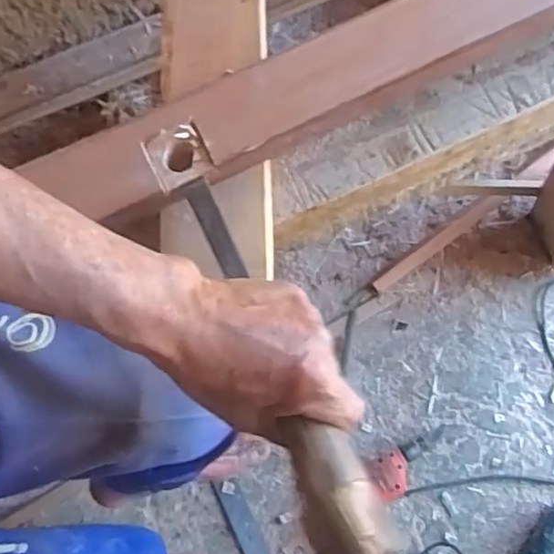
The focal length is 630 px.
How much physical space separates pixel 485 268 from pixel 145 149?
0.839 metres

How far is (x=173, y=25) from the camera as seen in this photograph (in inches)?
20.52

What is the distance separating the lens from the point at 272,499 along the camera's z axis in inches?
42.01

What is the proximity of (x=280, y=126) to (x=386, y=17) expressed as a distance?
0.378 ft

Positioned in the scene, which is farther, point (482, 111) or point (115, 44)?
point (115, 44)

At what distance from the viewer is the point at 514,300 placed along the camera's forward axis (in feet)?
3.685

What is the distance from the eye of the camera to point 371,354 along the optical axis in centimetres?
113.3

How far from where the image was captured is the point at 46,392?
0.412 m

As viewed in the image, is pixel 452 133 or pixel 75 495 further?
pixel 75 495

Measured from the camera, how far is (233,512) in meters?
1.072

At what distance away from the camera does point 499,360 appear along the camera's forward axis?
109.2 centimetres

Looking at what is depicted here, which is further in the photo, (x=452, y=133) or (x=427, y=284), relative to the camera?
(x=427, y=284)

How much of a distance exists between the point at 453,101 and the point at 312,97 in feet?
0.410

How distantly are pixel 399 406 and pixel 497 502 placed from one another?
234 millimetres

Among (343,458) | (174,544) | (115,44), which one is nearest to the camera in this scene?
(343,458)

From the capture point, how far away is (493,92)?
50.2 centimetres

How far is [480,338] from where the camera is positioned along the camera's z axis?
1.111 meters

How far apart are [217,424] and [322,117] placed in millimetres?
236

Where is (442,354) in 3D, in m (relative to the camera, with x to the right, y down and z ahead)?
(0.301, 0.141, 1.107)

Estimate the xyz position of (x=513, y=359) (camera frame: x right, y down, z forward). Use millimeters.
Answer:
(429, 149, 1089)

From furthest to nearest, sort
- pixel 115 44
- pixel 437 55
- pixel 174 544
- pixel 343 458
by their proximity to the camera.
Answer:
pixel 174 544
pixel 115 44
pixel 437 55
pixel 343 458

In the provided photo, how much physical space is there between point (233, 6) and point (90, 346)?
0.936ft

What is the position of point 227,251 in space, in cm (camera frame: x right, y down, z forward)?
(-3.2, -1.6, 43.2)
